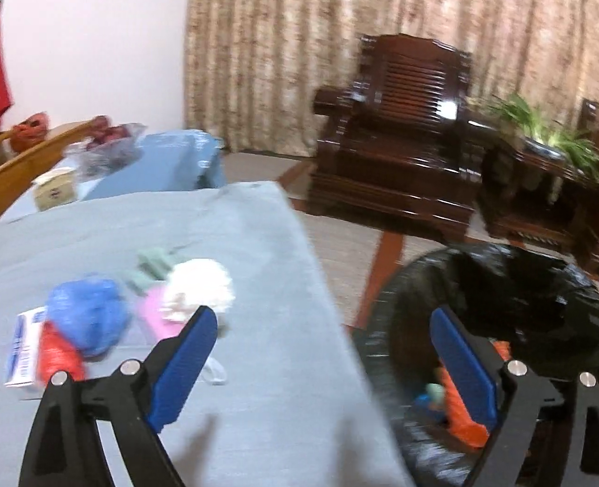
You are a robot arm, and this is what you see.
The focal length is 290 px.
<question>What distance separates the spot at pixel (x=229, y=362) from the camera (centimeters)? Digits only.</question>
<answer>23.4</answer>
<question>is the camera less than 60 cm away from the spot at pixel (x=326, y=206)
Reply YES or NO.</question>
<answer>NO</answer>
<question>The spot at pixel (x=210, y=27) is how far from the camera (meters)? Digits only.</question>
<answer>1.799</answer>
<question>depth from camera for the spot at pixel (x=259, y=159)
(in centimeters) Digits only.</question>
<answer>213.7</answer>
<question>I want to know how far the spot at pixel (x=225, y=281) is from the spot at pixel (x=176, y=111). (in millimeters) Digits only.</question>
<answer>2512</answer>
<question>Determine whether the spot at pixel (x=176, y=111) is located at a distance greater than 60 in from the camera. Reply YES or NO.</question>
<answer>YES</answer>
